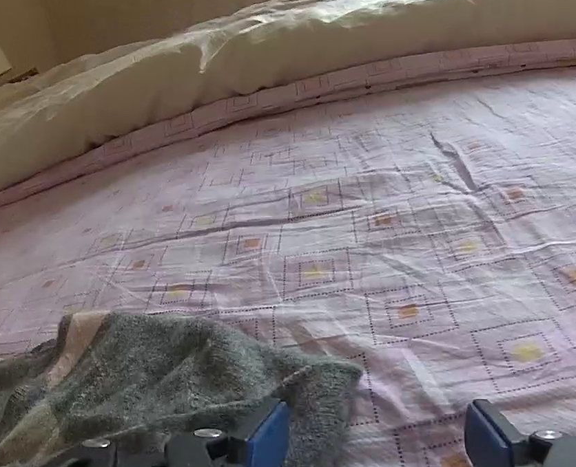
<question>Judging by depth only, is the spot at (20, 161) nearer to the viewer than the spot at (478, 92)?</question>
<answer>No.</answer>
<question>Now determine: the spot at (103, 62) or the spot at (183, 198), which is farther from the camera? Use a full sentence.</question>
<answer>In this photo, of the spot at (103, 62) and the spot at (183, 198), the more distant one is the spot at (103, 62).</answer>
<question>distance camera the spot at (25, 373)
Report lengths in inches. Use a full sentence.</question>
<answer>In camera coordinates, the spot at (25, 373) has a depth of 9.7 inches.</answer>
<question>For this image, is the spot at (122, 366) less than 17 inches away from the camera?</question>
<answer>Yes.</answer>
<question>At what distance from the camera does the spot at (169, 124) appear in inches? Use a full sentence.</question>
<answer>Looking through the camera, the spot at (169, 124) is about 23.4 inches away.</answer>
